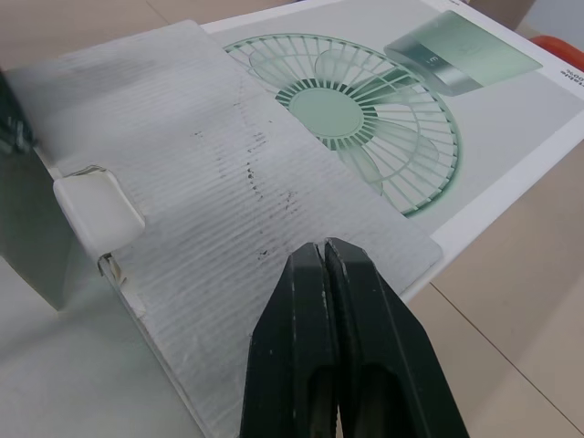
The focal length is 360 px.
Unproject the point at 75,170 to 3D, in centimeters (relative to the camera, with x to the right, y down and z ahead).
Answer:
(-7.1, -1.7, 11.8)

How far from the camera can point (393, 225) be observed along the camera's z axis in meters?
0.12

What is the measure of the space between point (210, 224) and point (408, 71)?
130 millimetres

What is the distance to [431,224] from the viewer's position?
0.407 ft

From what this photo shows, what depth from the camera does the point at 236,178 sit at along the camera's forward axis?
0.405ft

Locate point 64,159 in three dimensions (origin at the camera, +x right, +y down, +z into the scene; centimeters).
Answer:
(-7.6, -2.1, 12.0)

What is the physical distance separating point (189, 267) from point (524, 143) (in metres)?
0.15

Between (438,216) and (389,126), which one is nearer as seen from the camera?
(438,216)

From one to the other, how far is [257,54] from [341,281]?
5.29 inches

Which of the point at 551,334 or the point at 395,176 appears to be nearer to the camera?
the point at 395,176

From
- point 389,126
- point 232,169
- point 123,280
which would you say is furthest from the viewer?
point 389,126

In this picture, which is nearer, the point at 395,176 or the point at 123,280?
the point at 123,280

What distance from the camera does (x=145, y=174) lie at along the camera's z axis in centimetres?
11.9

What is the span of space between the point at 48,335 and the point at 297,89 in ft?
0.52

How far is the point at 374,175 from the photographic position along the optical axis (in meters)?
0.14

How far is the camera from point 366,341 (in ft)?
0.20

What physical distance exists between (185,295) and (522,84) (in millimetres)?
198

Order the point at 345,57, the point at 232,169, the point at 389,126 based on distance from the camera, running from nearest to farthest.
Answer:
1. the point at 232,169
2. the point at 389,126
3. the point at 345,57

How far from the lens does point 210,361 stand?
0.09m

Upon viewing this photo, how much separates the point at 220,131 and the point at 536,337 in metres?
0.20

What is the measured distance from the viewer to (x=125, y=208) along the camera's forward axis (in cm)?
11.2

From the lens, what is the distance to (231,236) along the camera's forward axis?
111 mm

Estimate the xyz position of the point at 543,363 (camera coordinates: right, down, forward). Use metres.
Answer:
(0.136, 0.077, 0.191)
